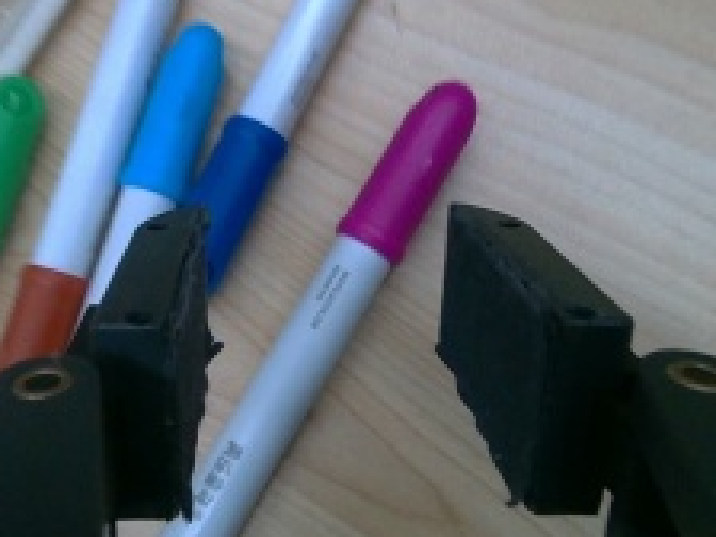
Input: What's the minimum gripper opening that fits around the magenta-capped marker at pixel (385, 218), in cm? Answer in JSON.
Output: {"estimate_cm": 1.4}
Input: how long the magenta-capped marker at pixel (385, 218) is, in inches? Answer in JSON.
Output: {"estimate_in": 1.8}
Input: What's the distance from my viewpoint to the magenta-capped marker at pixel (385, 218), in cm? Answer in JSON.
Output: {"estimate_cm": 16.2}
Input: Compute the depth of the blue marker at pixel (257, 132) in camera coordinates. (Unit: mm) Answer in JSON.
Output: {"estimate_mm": 170}
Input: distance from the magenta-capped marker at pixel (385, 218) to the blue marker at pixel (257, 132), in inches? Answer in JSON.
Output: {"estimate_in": 1.5}
